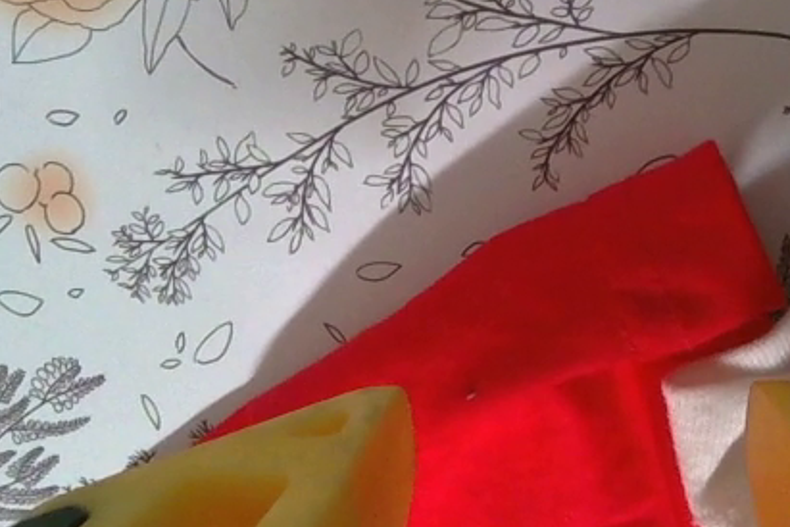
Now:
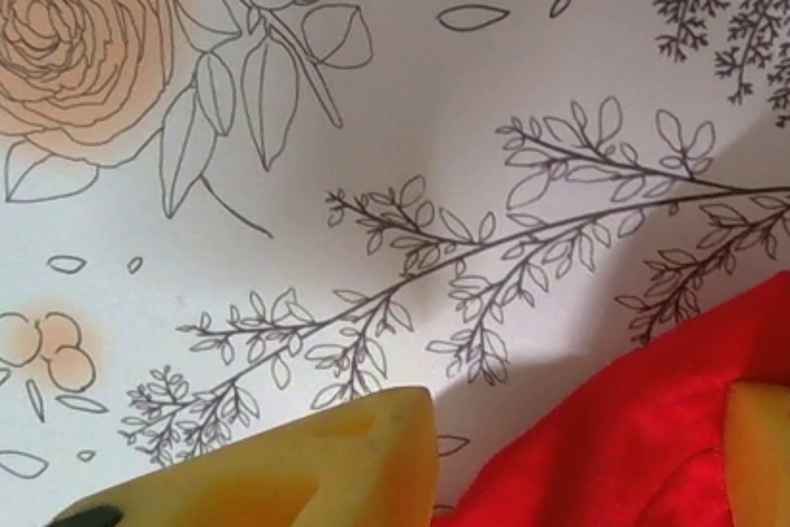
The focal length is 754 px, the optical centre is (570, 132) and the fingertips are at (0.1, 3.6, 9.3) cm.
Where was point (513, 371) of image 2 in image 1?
[436, 200]
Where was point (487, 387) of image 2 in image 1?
[414, 216]
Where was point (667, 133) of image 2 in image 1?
out of view
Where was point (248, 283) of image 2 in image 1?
[216, 129]
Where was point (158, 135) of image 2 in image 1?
[142, 1]
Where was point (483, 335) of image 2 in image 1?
[410, 169]
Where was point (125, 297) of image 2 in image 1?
[112, 145]
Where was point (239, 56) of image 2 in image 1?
out of view
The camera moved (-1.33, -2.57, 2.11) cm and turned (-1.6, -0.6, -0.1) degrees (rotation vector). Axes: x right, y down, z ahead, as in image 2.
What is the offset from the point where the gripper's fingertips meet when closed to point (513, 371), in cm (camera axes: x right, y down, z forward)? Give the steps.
In image 1: (436, 200)
Lens distortion: small
Corrected for the turn = (436, 200) rotated by (1.6, 0.6, 0.1) degrees = (444, 178)
Parallax in y = 178 - 371 = -193 px
Pixels from centre = 178 - 132 = 46 px
Depth = (focal length * move down - pixels from centre * move ahead) / parallax = (754 * (-2.57) - 46 * 2.11) / (-193) = (-1937.78 - 97.06) / (-193) = -2034.84 / (-193) = 10.5 cm
Right of the camera = (x - centre x) * depth / focal length = (513 - 570) * 10.5 / 754 = -0.8 cm
Down from the camera = (y - centre y) * depth / focal length = (371 - 132) * 10.5 / 754 = 3.3 cm
Offset = (right, down, depth) - fingertips = (-0.8, 3.3, 10.5) - (0.1, 3.6, 9.3) = (-0.9, -0.3, 1.2) cm
Between the fingers? maybe
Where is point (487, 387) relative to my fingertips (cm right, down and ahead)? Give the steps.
In image 1: (414, 216)
Lens distortion: small
Corrected for the turn = (414, 216) rotated by (1.6, 0.6, 0.1) degrees = (422, 194)
Parallax in y = 194 - 387 = -193 px
Pixels from centre = 194 - 132 = 62 px
Depth = (focal length * move down - pixels from centre * move ahead) / parallax = (754 * (-2.57) - 62 * 2.11) / (-193) = (-1937.78 - 130.82) / (-193) = -2068.6 / (-193) = 10.7 cm
Right of the camera = (x - centre x) * depth / focal length = (487 - 570) * 10.7 / 754 = -1.2 cm
Down from the camera = (y - centre y) * depth / focal length = (387 - 132) * 10.7 / 754 = 3.6 cm
Offset = (right, down, depth) - fingertips = (-1.2, 3.6, 10.7) - (0.1, 3.6, 9.3) = (-1.3, 0.0, 1.4) cm
Between the fingers? maybe
